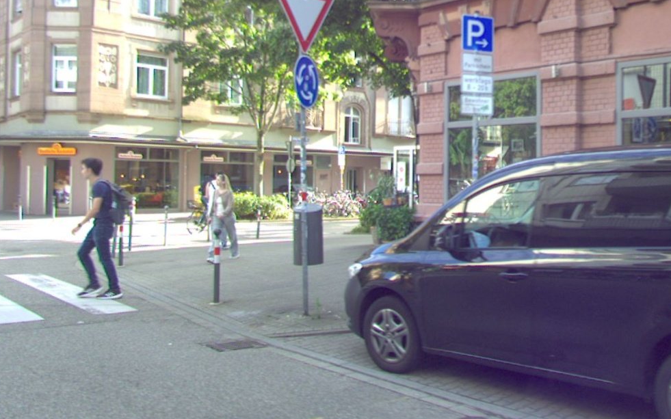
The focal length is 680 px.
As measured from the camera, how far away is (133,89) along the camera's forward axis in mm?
31735

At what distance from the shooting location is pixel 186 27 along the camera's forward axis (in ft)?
88.5

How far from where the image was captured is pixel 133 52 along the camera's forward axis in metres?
31.7

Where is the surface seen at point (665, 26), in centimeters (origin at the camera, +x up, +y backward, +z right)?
(237, -847, 441)

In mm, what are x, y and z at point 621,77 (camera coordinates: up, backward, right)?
(1785, -8953, 3990)

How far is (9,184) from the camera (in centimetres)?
3446

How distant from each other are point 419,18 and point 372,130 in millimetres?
27658

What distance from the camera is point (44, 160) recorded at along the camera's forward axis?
30961 mm

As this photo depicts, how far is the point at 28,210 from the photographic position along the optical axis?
102 ft

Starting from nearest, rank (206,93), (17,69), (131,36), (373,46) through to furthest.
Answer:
(373,46) → (206,93) → (131,36) → (17,69)

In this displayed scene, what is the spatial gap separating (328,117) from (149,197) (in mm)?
10267

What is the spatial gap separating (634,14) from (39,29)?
27805 mm

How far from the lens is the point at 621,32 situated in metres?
8.98

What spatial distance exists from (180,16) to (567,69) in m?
20.1

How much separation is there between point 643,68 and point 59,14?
2748cm

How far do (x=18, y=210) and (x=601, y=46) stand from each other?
28.5 meters

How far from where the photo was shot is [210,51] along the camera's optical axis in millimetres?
27891

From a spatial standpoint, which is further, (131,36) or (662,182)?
(131,36)

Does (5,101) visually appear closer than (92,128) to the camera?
No

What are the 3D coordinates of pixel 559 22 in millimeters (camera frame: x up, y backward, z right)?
(2685, -9550, 3305)

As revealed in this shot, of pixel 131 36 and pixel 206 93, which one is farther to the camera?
pixel 131 36

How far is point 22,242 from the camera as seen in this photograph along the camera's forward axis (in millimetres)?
17608

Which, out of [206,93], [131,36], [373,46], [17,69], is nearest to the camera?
[373,46]
